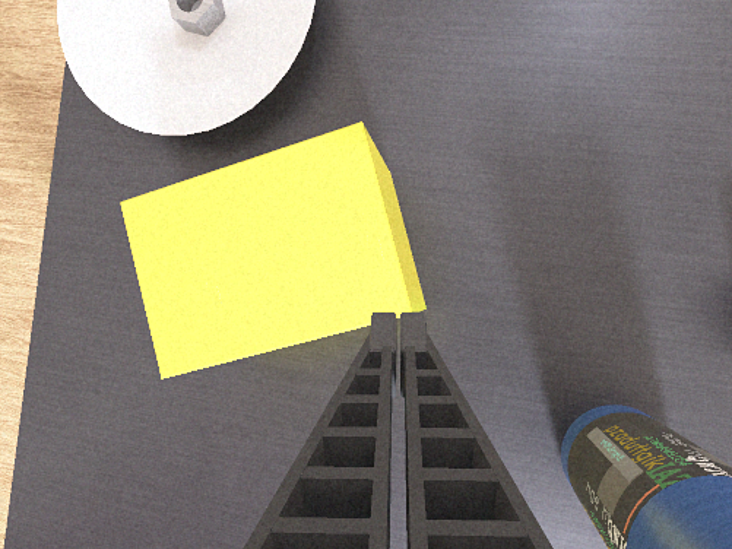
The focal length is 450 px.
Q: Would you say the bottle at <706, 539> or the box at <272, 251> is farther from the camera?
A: the box
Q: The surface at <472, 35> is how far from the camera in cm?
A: 24.4 centimeters
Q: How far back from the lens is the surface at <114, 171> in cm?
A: 28.5 centimeters
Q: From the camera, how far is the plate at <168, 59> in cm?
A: 27.6 centimeters
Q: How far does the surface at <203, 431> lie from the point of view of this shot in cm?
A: 26.5 centimeters
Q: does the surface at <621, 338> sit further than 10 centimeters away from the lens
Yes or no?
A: yes
